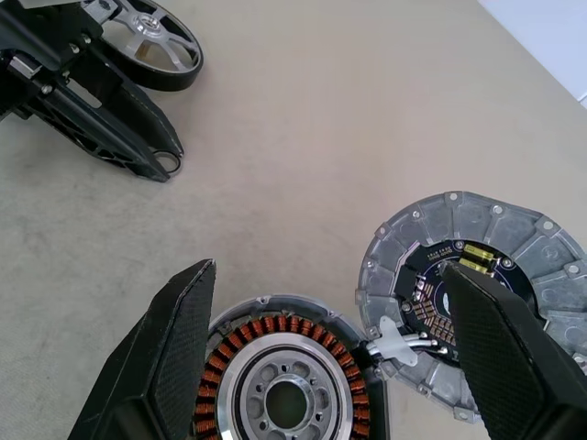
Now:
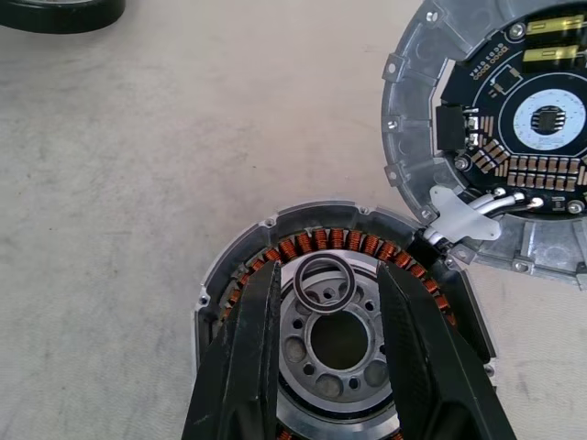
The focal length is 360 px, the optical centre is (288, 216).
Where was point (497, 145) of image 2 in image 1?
[430, 305]
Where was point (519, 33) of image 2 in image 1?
[460, 247]
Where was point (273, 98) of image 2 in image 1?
[284, 196]
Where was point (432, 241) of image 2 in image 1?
[370, 352]
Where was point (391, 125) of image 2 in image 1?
[369, 264]
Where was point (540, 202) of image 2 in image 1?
[446, 351]
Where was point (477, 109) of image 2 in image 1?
[425, 277]
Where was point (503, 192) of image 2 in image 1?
[426, 336]
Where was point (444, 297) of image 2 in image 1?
[367, 395]
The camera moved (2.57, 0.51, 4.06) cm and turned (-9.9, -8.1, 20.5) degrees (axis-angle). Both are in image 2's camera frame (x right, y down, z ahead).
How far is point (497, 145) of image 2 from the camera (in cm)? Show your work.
In image 1: (430, 305)
Lens distortion: small
Corrected for the turn = (430, 305) rotated by (9.9, 8.1, -20.5) degrees = (502, 179)
Shift in y = 179 - 145 = 34 px
Pixels from centre = 179 - 216 = -37 px
Depth = (focal length · move down - pixels from centre · move ahead) / shift = (360 · 0.51 - (-37) · 4.06) / 34 = (183.6 - (-150.22)) / 34 = 333.82 / 34 = 9.8 cm
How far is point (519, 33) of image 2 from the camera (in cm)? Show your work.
In image 1: (460, 247)
Lens distortion: small
Corrected for the turn = (460, 247) rotated by (9.9, 8.1, -20.5) degrees = (518, 108)
Shift in y = 108 - 33 = 75 px
Pixels from centre = 108 - 216 = -108 px
Depth = (focal length · move down - pixels from centre · move ahead) / shift = (360 · 0.51 - (-108) · 4.06) / 75 = (183.6 - (-438.48)) / 75 = 622.08 / 75 = 8.3 cm
